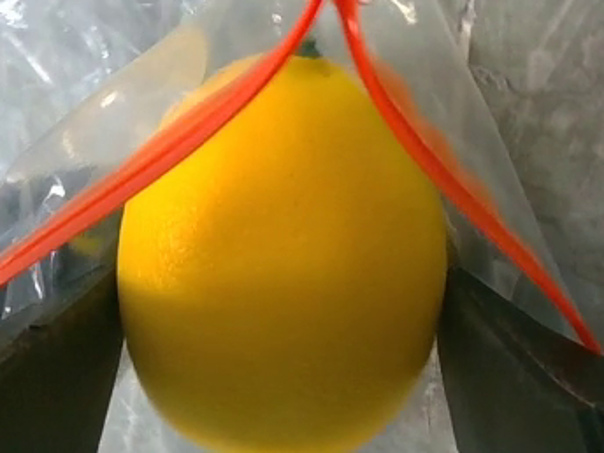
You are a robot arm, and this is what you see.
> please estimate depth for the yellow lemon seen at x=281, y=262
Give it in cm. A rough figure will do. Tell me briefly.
Roughly 12 centimeters.
